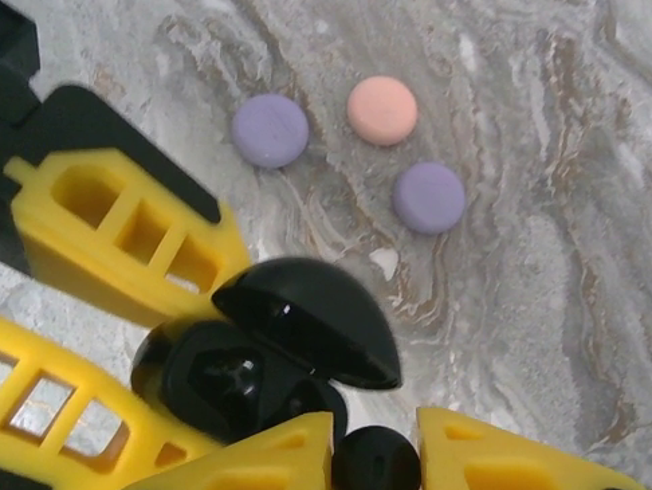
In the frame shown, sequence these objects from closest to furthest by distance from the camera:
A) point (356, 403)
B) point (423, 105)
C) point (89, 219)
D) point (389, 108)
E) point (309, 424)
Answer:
1. point (309, 424)
2. point (89, 219)
3. point (356, 403)
4. point (389, 108)
5. point (423, 105)

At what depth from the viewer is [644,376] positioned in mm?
358

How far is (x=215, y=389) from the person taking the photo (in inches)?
4.00

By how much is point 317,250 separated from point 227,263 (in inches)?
9.19

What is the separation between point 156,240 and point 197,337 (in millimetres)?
24

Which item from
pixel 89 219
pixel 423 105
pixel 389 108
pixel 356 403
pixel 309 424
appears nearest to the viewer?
pixel 309 424

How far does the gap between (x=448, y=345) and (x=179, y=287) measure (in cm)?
26.8

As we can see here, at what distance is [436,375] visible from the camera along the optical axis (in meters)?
0.340

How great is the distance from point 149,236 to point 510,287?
0.300 metres

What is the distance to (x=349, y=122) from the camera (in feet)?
1.210

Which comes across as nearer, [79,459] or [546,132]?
[79,459]

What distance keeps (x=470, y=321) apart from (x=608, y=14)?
29.8 cm

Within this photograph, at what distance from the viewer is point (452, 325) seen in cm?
34.9

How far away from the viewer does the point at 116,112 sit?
0.102 metres

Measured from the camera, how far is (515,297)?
359 millimetres

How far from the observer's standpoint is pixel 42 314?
0.319 meters

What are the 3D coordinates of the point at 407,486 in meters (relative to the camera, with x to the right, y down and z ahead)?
(0.013, 0.040, 0.086)

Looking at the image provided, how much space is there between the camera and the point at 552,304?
1.184 ft

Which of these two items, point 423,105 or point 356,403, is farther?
point 423,105

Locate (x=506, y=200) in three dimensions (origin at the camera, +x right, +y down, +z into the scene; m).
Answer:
(0.132, -0.032, 0.374)

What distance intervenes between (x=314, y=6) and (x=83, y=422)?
31.5 cm

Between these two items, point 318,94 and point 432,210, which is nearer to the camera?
point 432,210

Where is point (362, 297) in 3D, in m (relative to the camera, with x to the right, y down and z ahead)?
(0.008, 0.011, 0.109)
